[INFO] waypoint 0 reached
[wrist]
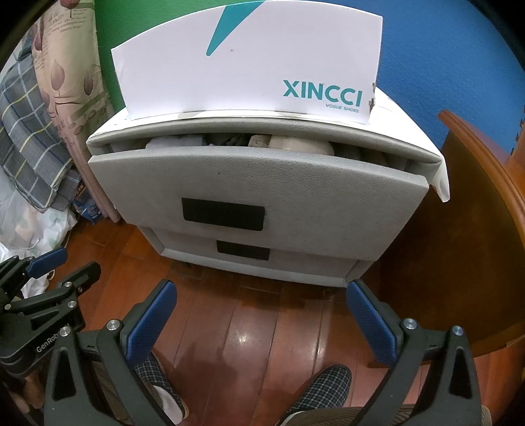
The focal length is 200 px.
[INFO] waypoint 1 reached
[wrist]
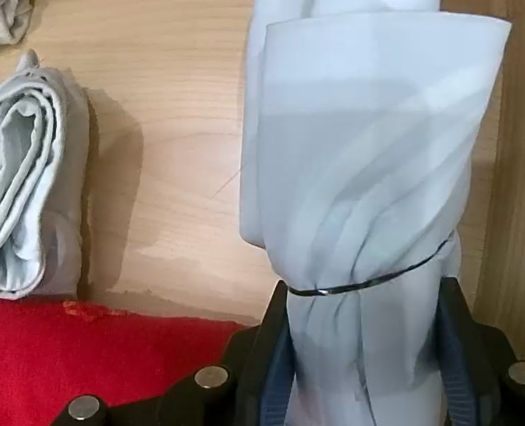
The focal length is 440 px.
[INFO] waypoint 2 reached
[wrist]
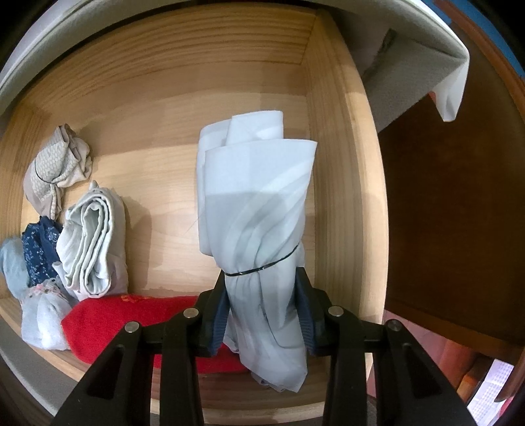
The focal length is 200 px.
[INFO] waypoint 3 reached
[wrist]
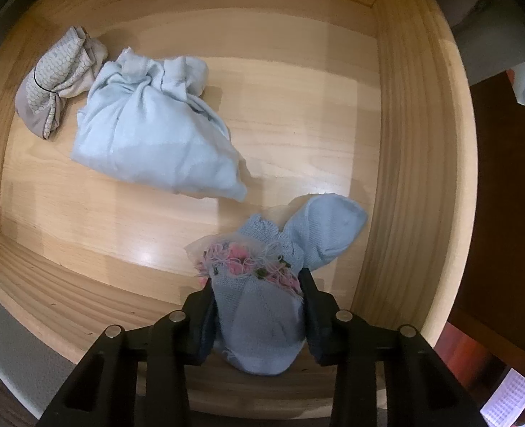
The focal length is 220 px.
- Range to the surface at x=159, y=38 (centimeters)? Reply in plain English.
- It's about 9.8cm away.
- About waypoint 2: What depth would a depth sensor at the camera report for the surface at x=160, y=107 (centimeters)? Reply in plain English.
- Around 13.1cm.
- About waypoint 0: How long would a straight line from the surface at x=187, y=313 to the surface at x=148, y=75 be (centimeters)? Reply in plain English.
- 55.6cm
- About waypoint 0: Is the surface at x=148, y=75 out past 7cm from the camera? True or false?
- true
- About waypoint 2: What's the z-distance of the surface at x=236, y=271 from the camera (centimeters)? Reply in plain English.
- The surface at x=236, y=271 sits about 9.1cm away.
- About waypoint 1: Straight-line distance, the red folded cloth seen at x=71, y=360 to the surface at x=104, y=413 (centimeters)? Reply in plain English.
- 8.3cm or so.
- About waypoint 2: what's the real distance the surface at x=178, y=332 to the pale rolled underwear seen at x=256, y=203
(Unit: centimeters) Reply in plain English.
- The distance is about 6.0cm.
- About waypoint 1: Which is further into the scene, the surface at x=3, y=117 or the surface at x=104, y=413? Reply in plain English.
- The surface at x=3, y=117 lies farther out.
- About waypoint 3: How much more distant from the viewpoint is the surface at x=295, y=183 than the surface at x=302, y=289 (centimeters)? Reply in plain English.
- by 2.0cm
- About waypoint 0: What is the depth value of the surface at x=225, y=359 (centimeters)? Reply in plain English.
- It's roughly 43.1cm from the lens.
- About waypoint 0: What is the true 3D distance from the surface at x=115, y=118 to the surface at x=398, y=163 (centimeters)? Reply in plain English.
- 43.1cm or so.
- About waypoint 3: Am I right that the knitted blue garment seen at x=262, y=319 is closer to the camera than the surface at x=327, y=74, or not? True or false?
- true
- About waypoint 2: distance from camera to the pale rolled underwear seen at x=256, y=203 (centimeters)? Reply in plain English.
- Approximately 8.3cm.
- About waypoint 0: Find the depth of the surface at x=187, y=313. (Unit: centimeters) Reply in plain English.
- I'd estimate 50.8cm.
